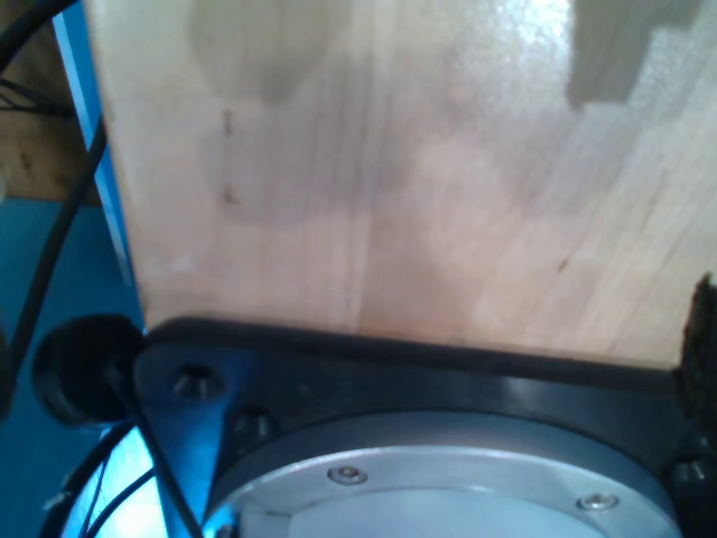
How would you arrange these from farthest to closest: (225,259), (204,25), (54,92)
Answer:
(54,92), (225,259), (204,25)

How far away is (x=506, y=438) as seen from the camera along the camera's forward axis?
0.14 meters

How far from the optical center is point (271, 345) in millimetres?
135

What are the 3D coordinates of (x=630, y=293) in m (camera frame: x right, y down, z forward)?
(0.049, 0.004, 0.123)

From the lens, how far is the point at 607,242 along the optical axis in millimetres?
115

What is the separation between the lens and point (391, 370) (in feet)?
0.44

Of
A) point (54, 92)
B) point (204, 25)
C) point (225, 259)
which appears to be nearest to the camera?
point (204, 25)

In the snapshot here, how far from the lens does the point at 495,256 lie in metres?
0.12

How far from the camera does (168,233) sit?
0.12 metres

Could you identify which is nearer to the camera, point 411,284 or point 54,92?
point 411,284

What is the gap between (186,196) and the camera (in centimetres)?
11.5

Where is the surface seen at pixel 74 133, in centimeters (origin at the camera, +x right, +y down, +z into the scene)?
(-47.8, -23.7, 116.9)

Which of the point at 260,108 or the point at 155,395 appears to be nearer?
the point at 260,108

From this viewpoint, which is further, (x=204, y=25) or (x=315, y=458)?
(x=315, y=458)

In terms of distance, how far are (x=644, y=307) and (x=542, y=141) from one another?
1.65 inches

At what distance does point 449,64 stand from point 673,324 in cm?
6.8

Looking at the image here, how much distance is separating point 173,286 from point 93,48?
0.05m

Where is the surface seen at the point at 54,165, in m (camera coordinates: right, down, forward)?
(-0.536, -0.192, 1.223)

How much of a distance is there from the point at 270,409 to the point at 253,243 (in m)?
0.04

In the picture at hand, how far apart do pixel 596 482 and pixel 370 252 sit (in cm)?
6.9

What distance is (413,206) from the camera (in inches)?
4.45

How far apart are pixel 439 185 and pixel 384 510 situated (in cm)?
7.0

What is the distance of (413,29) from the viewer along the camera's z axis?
93 millimetres
